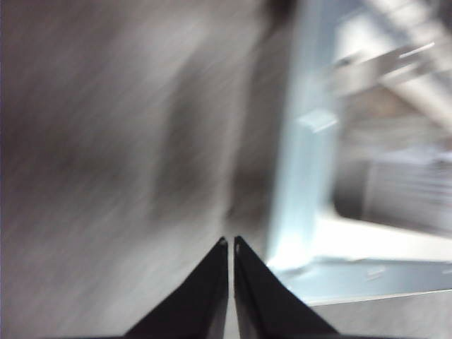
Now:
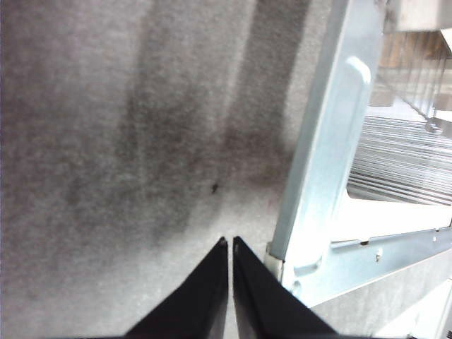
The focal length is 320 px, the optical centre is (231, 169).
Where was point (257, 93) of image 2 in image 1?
[253, 144]
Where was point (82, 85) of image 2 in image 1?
[129, 144]
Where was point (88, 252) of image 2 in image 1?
[130, 260]
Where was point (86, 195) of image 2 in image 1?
[130, 218]
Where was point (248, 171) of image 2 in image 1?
[252, 204]
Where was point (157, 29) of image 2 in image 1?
[176, 106]
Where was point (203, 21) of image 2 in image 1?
[208, 99]
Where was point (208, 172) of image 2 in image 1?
[218, 204]
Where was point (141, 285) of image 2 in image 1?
hidden
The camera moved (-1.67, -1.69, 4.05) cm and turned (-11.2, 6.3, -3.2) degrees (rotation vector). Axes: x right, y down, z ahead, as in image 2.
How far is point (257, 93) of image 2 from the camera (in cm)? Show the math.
In image 1: (253, 144)
Lens distortion: small
With the camera's turn undone = (253, 144) rotated by (11.2, -6.3, 3.2) degrees = (221, 80)
Shift in x = 221 - 257 = -36 px
Pixels from centre = 221 - 231 = -10 px
Depth = (focal length * move right - pixels from centre * move ahead) / shift = (320 * (-1.67) - (-10) * 4.05) / (-36) = (-534.4 - (-40.5)) / (-36) = -493.9 / (-36) = 13.7 cm
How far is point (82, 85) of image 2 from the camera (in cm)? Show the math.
In image 1: (129, 144)
Lens distortion: small
With the camera's turn undone = (129, 144) rotated by (11.2, -6.3, 3.2) degrees = (87, 69)
Shift in y = 69 - 85 = -16 px
Pixels from centre = 69 - 169 = -100 px
Depth = (focal length * move down - pixels from centre * move ahead) / shift = (320 * (-1.69) - (-100) * 4.05) / (-16) = (-540.8 - (-405)) / (-16) = -135.8 / (-16) = 8.5 cm
